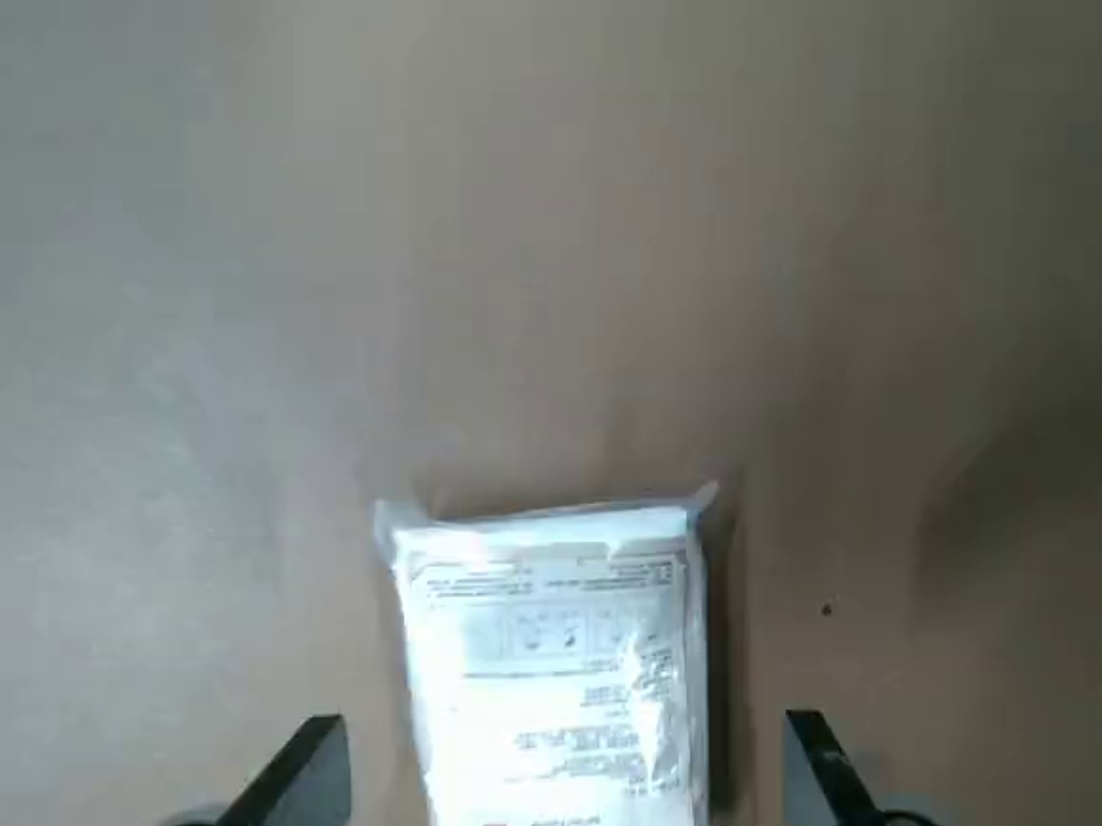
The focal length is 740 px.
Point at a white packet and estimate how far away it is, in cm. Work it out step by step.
Pixel: (557, 628)
Edges: (410, 696), (707, 680)
Apparent span = sqrt((707 - 410)**2 + (696 - 680)**2) = 297 px
Physical span ~ 7.4 cm
Depth = focal length * physical span / apparent span = 740 * 7.4 / 297 = 18.4 cm
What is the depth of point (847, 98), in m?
0.172
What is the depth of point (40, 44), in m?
0.174
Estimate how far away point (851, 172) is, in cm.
17.6
